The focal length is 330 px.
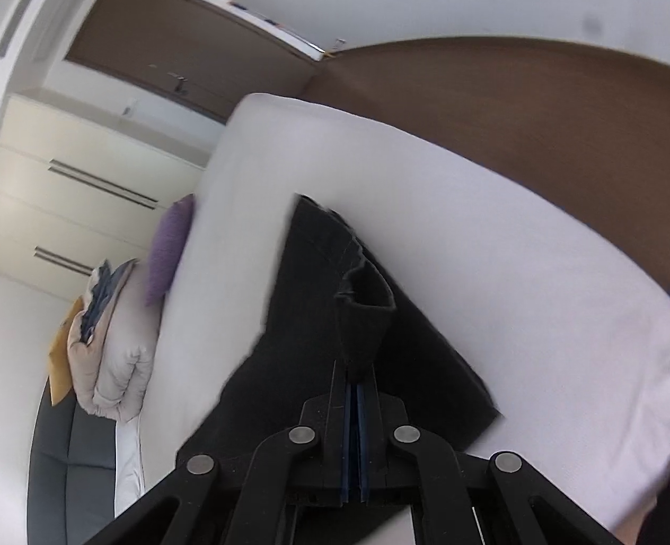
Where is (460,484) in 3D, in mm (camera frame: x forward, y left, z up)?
(57, -27, -46)

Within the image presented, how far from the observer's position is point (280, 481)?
0.200 feet

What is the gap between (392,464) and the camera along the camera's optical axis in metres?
0.07

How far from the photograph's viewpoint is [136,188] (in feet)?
8.07

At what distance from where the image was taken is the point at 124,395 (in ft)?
4.22

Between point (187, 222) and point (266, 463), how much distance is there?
4.560ft

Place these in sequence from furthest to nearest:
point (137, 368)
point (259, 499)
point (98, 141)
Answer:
1. point (98, 141)
2. point (137, 368)
3. point (259, 499)

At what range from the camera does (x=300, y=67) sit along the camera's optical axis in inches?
116.84

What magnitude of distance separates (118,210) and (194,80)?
4.844 ft

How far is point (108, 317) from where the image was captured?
1277 millimetres

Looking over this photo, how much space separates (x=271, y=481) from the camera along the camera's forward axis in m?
0.06

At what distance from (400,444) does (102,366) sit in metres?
1.61

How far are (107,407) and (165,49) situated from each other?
312.9 centimetres

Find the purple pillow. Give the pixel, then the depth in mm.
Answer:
(167,251), 1249 mm

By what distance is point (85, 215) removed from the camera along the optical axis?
7.611 ft

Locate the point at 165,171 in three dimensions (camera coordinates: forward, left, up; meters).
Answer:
(2.504, 1.499, 0.899)

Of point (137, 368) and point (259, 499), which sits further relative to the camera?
point (137, 368)

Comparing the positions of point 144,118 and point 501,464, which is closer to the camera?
point 501,464
